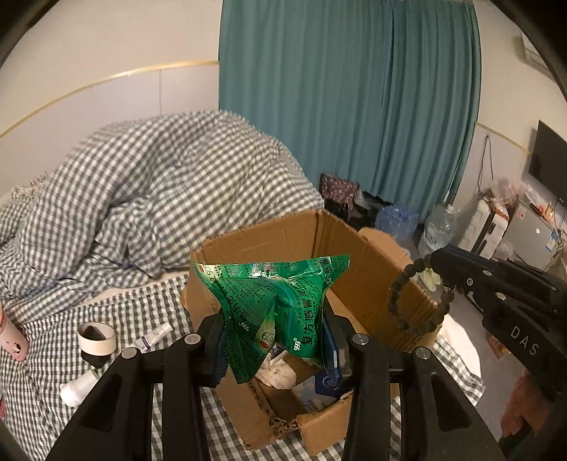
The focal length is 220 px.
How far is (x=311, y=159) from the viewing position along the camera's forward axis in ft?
5.642

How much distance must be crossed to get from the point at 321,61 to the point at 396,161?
1.202 m

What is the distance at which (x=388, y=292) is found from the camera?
0.295m

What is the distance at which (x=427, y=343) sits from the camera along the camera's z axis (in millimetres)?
193

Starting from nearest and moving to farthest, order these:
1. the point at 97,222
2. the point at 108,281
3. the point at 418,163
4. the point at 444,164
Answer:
the point at 97,222 → the point at 108,281 → the point at 444,164 → the point at 418,163

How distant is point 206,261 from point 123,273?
0.865 ft

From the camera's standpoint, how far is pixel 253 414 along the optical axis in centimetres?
15.3

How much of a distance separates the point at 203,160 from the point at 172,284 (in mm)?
279

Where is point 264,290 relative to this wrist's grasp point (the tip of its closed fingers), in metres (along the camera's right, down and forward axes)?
(-0.005, -0.014, -0.035)

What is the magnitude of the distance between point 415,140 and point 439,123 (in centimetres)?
31.5

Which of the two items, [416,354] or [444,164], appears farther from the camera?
[444,164]

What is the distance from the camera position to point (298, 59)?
3.628ft

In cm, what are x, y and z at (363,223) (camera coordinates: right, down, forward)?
(73.3, -15.9, 171.0)

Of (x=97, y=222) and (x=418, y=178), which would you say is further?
(x=418, y=178)

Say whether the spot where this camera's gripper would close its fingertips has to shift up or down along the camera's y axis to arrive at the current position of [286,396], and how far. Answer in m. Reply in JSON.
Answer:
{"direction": "down", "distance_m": 0.186}

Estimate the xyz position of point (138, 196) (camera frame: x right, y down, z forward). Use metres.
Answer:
(-0.272, -0.092, 0.369)

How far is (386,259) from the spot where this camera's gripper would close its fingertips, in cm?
22.7

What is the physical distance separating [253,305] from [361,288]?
0.306 metres

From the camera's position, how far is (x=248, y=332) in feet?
0.295

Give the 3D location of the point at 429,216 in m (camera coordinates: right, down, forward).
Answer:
(1.251, -0.213, 1.445)

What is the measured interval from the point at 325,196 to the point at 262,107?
0.990m

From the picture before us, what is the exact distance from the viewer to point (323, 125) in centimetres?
155.6

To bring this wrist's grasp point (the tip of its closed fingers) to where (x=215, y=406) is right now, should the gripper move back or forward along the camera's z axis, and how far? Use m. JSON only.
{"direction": "forward", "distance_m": 0.123}

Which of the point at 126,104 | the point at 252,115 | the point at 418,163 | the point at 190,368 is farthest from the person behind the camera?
the point at 418,163

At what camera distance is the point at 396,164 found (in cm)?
183.6

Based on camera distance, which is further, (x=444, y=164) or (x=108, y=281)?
(x=444, y=164)

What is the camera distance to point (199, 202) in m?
0.404
